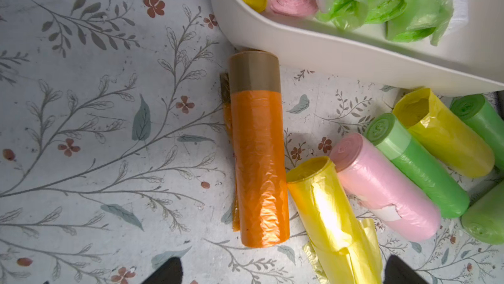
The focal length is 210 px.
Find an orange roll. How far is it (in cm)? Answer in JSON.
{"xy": [259, 162], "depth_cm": 16.5}
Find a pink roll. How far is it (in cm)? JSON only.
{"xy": [384, 188], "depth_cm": 19.7}
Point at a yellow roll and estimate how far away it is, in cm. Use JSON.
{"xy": [332, 221], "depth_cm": 17.8}
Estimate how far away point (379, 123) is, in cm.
23.3
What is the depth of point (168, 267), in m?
0.086
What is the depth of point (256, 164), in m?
0.164
